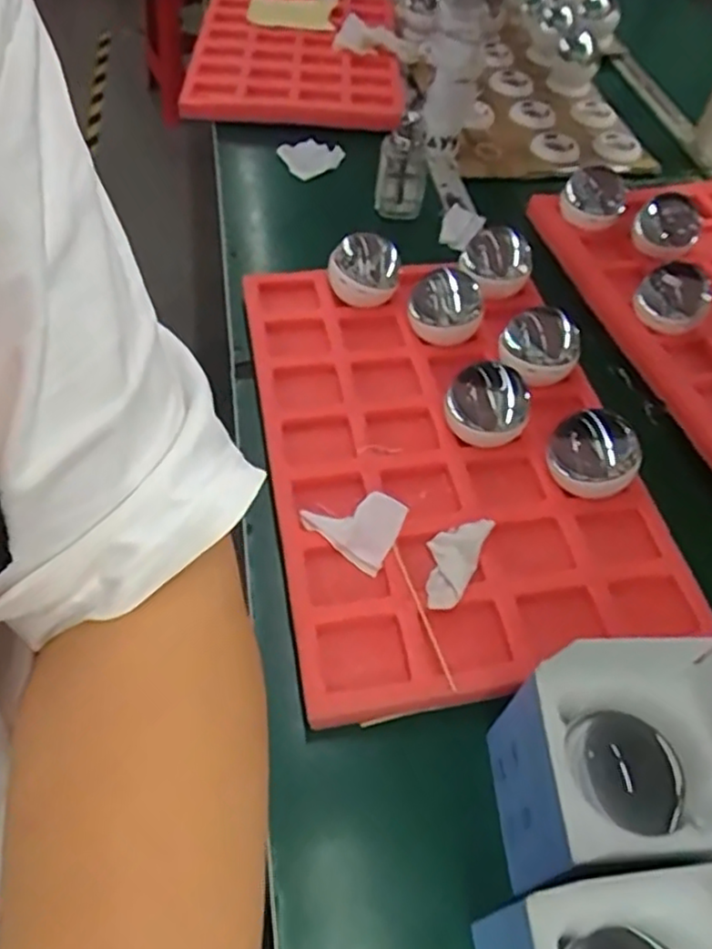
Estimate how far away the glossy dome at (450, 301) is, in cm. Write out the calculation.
Edges: (445, 266), (445, 346)
Physical size ≈ 8.2 cm
Apparent size = 346 - 266 = 80 px
Focal length ≈ 700 px
Depth = focal length * physical size / apparent size = 700 * 8.2 / 80 = 71.7 cm
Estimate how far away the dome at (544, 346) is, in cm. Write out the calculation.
Edges: (498, 346), (580, 346)
Physical size ≈ 8.1 cm
Apparent size = 580 - 498 = 82 px
Depth = focal length * physical size / apparent size = 700 * 8.1 / 82 = 69.1 cm
